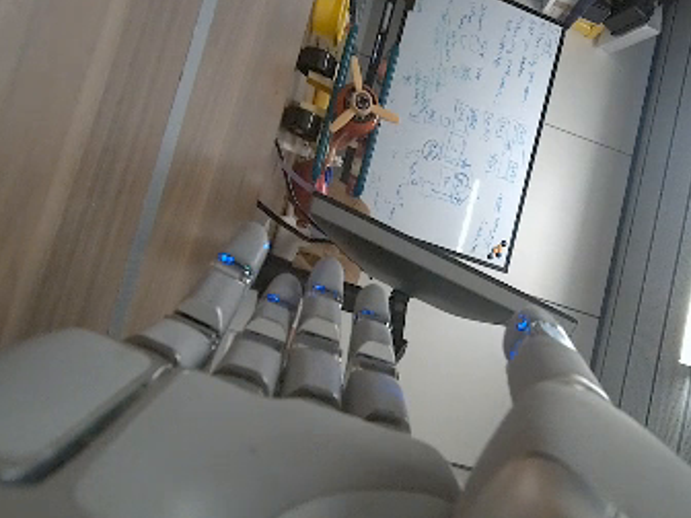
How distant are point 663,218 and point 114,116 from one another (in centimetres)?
243.3

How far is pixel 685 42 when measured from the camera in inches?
87.52

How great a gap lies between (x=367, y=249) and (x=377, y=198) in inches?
58.86

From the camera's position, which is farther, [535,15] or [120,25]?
[535,15]

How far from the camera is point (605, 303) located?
2271 millimetres

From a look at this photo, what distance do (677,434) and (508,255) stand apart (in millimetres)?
961

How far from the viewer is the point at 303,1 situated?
0.507 metres

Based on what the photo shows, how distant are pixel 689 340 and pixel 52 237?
6.414 feet

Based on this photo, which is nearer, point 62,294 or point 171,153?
point 62,294

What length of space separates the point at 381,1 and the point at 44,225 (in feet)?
7.091

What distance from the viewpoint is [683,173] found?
77.50 inches

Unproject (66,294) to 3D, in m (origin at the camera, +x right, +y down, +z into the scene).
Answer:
(-0.120, 0.015, 0.217)

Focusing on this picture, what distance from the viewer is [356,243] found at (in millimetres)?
586

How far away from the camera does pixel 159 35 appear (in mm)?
237

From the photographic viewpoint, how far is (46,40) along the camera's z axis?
0.169 metres

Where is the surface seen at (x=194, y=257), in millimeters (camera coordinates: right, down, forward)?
(-113, 0, 371)

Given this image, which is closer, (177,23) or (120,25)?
(120,25)

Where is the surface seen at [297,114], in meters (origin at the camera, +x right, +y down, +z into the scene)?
(-0.070, -0.209, 0.748)

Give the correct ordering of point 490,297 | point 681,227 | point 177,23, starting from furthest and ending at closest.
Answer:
point 681,227, point 490,297, point 177,23

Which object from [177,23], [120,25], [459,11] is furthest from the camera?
[459,11]

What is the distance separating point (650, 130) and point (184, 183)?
270.8cm

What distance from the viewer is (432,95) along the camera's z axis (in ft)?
6.901

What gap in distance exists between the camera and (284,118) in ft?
2.469
